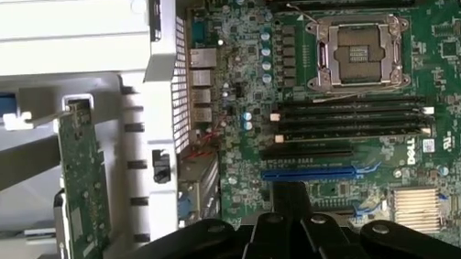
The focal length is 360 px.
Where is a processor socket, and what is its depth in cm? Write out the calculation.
Position in the image: (358, 48)
Opposite edges: (317, 55), (400, 52)
Apparent size = sqrt((400 - 317)**2 + (55 - 52)**2) = 83 px
True size ~ 8.1 cm
Distance = focal length * true size / apparent size = 360 * 8.1 / 83 = 35.1 cm
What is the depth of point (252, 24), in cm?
35.5
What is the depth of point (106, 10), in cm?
37.6
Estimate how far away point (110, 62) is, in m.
0.377
